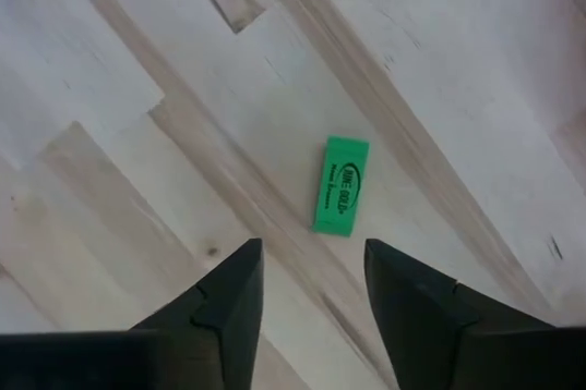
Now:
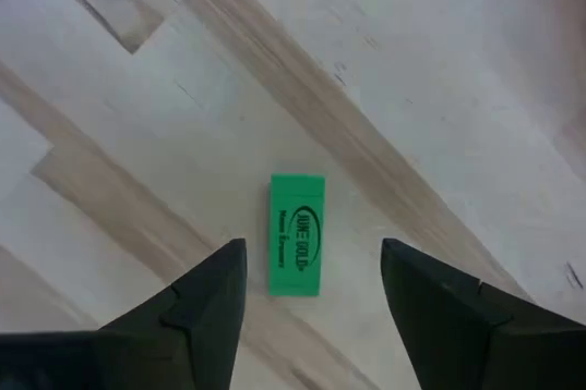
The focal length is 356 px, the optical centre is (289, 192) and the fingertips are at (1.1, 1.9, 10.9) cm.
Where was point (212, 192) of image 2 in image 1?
[280, 144]
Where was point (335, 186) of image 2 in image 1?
[375, 151]
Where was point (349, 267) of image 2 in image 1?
[378, 217]
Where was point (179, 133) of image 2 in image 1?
[262, 97]
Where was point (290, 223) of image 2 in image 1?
[338, 175]
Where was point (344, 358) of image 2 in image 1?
[361, 289]
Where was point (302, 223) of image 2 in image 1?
[347, 176]
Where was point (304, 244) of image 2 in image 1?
[346, 193]
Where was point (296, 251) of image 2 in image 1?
[339, 197]
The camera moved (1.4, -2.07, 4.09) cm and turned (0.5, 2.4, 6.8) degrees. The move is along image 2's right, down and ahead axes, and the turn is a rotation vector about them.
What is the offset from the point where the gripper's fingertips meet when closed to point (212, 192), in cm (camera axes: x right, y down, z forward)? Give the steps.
In image 1: (280, 144)
Lens distortion: small
With the camera's turn undone = (280, 144) rotated by (-0.5, -2.4, -6.8) degrees = (260, 149)
Shift in x = 260 - 212 = 48 px
Pixels from centre = 260 - 289 = -29 px
Depth = (focal length * move right - pixels from centre * move ahead) / shift = (356 * 1.4 - (-29) * 4.09) / 48 = (498.4 - (-118.61)) / 48 = 617.01 / 48 = 12.9 cm
Right of the camera = (x - centre x) * depth / focal length = (212 - 289) * 12.9 / 356 = -2.8 cm
Down from the camera = (y - centre y) * depth / focal length = (192 - 192) * 12.9 / 356 = 0.0 cm
Offset = (right, down, depth) - fingertips = (-2.8, 0.0, 12.9) - (1.1, 1.9, 10.9) = (-3.9, -1.9, 2.0) cm
Between the fingers? no
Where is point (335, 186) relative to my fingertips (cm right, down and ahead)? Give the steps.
In image 1: (375, 151)
Lens distortion: small
With the camera's turn undone = (375, 151) rotated by (-0.5, -2.4, -6.8) degrees = (354, 146)
Shift in y = 146 - 186 = -40 px
Pixels from centre = 146 - 192 = -46 px
Depth = (focal length * move down - pixels from centre * move ahead) / shift = (356 * (-2.07) - (-46) * 4.09) / (-40) = (-736.92 - (-188.14)) / (-40) = -548.78 / (-40) = 13.7 cm
Right of the camera = (x - centre x) * depth / focal length = (335 - 289) * 13.7 / 356 = 1.8 cm
Down from the camera = (y - centre y) * depth / focal length = (186 - 192) * 13.7 / 356 = -0.2 cm
Offset = (right, down, depth) - fingertips = (1.8, -0.2, 13.7) - (1.1, 1.9, 10.9) = (0.7, -2.1, 2.8) cm
Between the fingers? no
